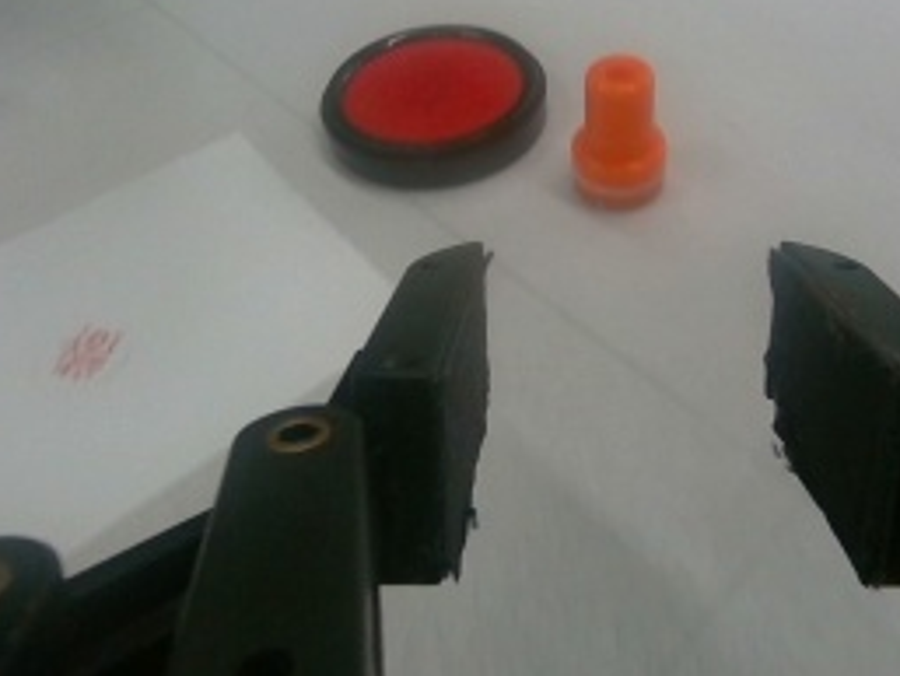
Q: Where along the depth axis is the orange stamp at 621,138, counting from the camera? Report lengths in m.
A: 0.200 m
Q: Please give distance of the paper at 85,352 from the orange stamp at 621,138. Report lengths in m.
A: 0.146 m
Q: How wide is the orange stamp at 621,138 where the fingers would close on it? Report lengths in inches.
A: 0.9 in
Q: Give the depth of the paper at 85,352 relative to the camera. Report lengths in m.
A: 0.188 m
